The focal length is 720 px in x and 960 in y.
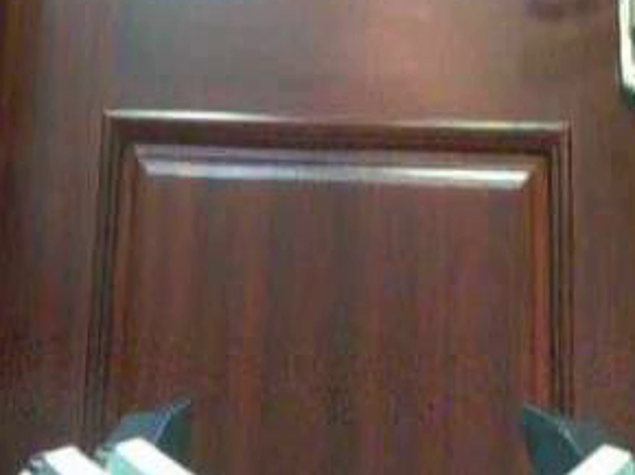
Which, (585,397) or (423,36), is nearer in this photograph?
(585,397)

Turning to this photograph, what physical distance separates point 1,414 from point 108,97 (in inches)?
9.96

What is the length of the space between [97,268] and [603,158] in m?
0.50

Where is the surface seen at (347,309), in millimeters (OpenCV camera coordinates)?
(29, 51, 681)

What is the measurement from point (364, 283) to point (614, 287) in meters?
0.23

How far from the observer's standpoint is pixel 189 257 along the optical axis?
0.70 m

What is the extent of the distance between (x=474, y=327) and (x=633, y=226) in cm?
16.8

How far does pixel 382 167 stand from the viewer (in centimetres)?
69.3

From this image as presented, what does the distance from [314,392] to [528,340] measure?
204 mm

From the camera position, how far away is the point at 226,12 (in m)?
0.72

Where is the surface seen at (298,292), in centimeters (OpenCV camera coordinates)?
(-1.7, 3.8, 68.6)

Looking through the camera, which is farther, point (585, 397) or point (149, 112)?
point (149, 112)

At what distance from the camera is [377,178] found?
27.25 inches

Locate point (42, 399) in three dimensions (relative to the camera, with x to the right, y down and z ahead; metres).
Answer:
(-0.263, 0.116, 0.689)

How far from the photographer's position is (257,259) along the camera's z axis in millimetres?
692

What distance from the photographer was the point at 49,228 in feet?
2.32

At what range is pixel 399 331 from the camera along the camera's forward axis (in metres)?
0.68

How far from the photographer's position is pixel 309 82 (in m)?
0.71

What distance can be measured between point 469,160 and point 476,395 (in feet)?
0.55

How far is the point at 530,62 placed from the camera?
2.275 feet
